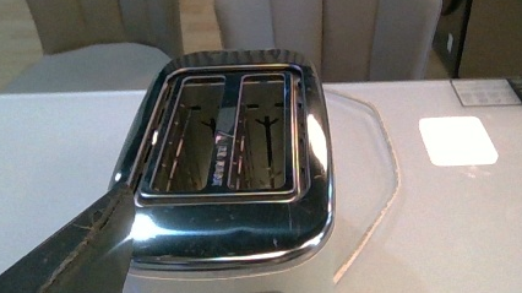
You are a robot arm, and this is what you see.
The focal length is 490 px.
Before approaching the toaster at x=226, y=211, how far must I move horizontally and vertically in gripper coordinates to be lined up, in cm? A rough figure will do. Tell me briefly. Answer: It's 5 cm left and 14 cm down.
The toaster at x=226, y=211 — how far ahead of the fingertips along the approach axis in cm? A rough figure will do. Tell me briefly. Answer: Looks like 15 cm.
